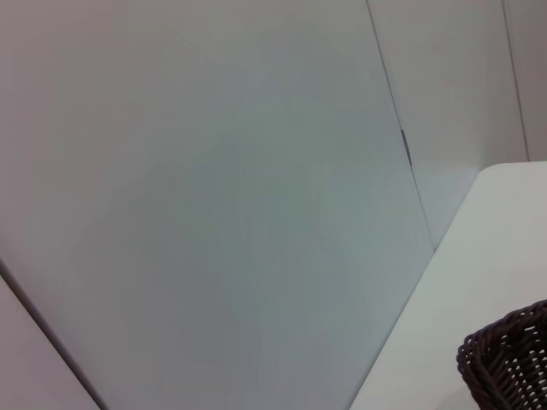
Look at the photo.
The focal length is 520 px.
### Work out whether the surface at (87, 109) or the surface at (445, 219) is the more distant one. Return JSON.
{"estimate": "surface at (445, 219)"}

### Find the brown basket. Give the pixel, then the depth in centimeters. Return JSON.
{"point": [508, 363], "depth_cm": 42.3}

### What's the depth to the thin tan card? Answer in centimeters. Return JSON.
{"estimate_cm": null}

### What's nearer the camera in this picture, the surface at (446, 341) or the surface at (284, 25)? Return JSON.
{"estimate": "surface at (284, 25)"}

